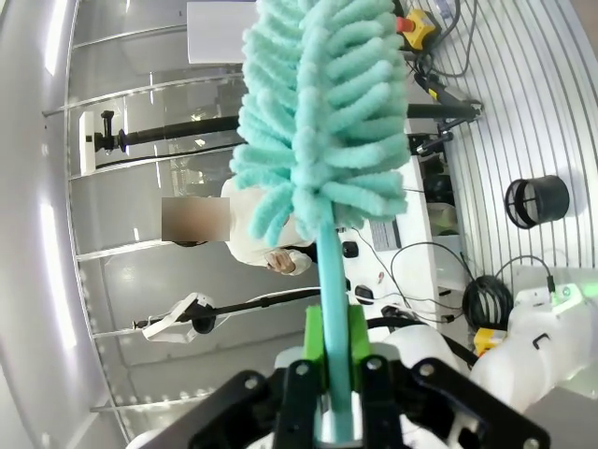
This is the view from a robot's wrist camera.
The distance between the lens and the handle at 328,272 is 5.0in.
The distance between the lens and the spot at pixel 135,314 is 98.0in.
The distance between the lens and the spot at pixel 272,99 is 4.8in.
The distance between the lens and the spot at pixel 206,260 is 100.4in.
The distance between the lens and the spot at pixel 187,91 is 99.6in.
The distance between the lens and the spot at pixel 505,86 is 19.8in.
